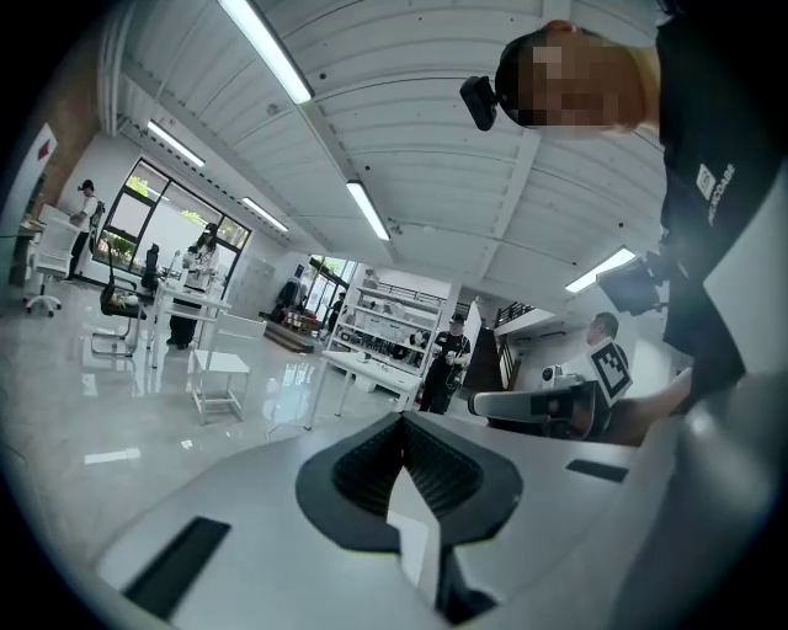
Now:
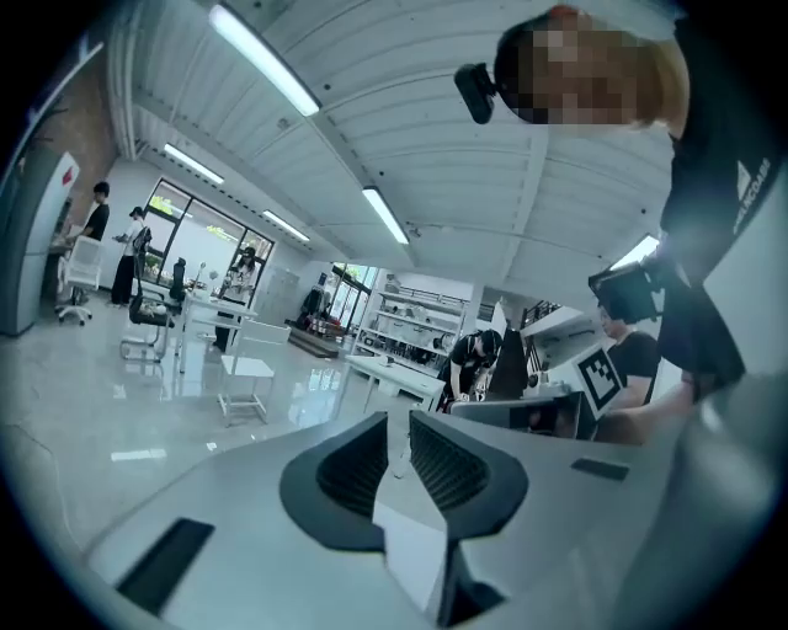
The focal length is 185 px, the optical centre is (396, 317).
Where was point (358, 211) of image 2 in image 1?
[341, 204]
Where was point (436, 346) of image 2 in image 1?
[412, 342]
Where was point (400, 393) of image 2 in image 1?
[377, 388]
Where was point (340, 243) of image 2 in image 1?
[319, 235]
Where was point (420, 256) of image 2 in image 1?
[400, 253]
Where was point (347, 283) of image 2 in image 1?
[325, 276]
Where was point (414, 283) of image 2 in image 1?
[392, 279]
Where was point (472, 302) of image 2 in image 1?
[449, 300]
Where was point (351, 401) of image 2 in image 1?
[328, 397]
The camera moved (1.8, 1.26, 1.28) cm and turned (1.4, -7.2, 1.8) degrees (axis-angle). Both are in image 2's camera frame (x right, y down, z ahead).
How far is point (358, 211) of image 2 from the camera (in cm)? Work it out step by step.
In image 1: (341, 204)
Lens distortion: too large to triangulate
Depth by eye: about 284.7 cm
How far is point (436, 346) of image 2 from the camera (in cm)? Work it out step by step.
In image 1: (412, 342)
Lens distortion: small
With the camera's turn undone = (412, 342) rotated by (-1.4, 7.2, -1.8) degrees = (437, 346)
Disparity in x = 437 - 436 = 1 px, too small to triangulate
Depth by eye: about 345.3 cm
